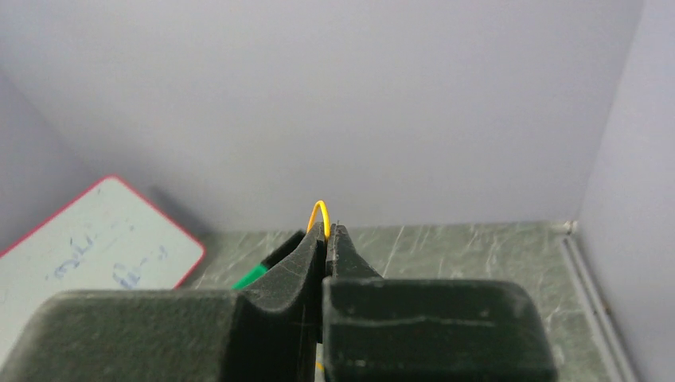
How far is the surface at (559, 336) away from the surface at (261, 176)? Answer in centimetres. 68.2 centimetres
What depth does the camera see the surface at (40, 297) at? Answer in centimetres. 68.1 centimetres
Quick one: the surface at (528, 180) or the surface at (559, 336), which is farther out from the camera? The surface at (528, 180)
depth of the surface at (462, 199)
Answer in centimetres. 77.6 centimetres
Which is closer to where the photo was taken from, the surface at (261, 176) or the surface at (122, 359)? The surface at (122, 359)
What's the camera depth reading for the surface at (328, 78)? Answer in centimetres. 64.4 centimetres
